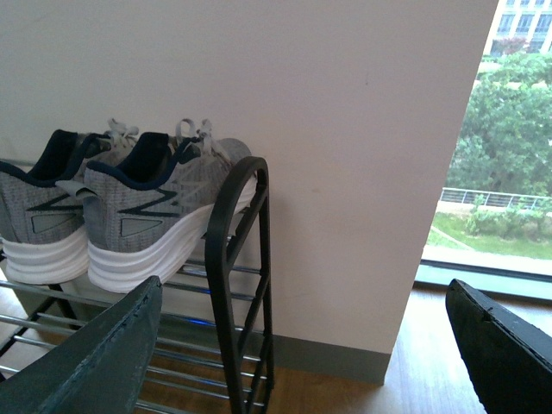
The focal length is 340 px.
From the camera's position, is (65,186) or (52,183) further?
(52,183)

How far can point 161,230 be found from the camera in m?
0.27

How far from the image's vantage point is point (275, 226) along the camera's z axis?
0.56 m

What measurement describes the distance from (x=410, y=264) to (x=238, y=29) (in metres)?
0.43

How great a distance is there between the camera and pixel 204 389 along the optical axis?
0.74m

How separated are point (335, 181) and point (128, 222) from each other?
31.8 cm

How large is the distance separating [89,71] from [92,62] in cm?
1.5

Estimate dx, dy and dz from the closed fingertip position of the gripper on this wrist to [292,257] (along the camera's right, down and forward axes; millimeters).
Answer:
(21, 57, 490)

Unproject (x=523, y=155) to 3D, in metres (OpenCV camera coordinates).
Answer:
(0.657, -0.148, 0.905)

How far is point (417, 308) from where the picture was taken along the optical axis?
95.0 cm

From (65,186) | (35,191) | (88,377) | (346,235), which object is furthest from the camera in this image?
(346,235)

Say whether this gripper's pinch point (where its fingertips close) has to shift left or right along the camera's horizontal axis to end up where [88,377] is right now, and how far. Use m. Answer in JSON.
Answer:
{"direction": "left", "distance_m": 0.044}

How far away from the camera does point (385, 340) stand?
0.68m

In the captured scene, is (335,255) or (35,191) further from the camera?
(335,255)

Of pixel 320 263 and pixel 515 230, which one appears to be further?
pixel 515 230

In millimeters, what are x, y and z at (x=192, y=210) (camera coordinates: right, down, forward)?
(-76, -1, 312)

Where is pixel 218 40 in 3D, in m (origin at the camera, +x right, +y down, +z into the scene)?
(-0.071, -0.212, 0.424)

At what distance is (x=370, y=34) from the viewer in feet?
1.27

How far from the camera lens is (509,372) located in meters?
0.07

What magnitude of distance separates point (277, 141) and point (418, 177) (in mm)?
203

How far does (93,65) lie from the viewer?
0.48m

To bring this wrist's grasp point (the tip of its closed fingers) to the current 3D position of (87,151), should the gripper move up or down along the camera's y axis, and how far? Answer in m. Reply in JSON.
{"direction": "up", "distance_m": 0.076}

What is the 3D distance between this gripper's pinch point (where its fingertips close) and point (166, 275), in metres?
0.21

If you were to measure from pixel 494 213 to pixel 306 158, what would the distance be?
0.82m

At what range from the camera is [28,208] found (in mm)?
286

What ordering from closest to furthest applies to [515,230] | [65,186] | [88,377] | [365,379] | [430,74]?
[88,377], [65,186], [430,74], [365,379], [515,230]

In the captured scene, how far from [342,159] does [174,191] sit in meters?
0.27
